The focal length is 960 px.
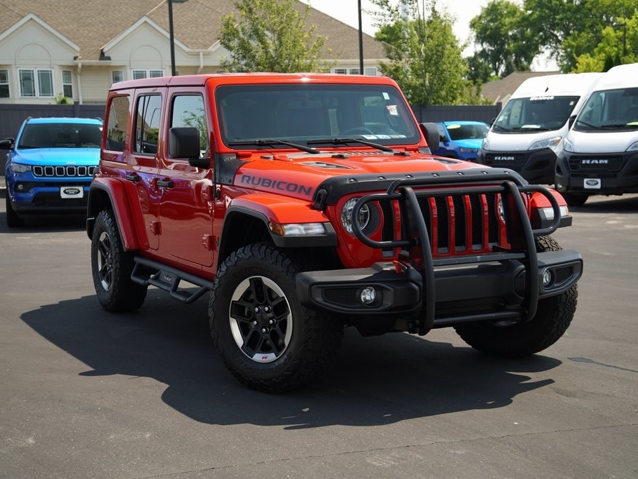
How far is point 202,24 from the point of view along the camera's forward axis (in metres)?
50.9

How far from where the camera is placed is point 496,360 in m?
6.69

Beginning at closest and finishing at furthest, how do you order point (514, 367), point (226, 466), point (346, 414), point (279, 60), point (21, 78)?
point (226, 466) < point (346, 414) < point (514, 367) < point (279, 60) < point (21, 78)

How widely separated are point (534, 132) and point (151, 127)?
13811mm

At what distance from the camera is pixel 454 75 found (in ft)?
124

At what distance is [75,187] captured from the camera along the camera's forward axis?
15127 mm

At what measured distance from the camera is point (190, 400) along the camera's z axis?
5787 mm

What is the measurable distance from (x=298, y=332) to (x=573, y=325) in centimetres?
313

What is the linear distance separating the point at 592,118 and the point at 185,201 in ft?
42.5

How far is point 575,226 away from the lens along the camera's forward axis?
588 inches

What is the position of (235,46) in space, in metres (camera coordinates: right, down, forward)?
(-3.16, -7.30, 36.38)

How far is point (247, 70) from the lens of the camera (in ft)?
117

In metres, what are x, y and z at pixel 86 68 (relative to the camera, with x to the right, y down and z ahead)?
(-11.94, -8.77, 49.28)

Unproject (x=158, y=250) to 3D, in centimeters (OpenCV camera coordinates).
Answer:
(-130, 9, 777)

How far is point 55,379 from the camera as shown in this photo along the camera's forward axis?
6282 mm

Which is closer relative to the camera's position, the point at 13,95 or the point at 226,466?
the point at 226,466

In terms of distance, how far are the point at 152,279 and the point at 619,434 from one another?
4090 millimetres

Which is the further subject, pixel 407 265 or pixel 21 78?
pixel 21 78

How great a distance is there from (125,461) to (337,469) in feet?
3.45

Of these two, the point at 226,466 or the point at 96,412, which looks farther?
the point at 96,412

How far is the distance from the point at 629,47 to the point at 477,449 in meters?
60.8

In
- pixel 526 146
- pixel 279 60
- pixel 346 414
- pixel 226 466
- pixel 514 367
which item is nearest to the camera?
pixel 226 466

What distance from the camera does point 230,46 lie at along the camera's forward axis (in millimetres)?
36321
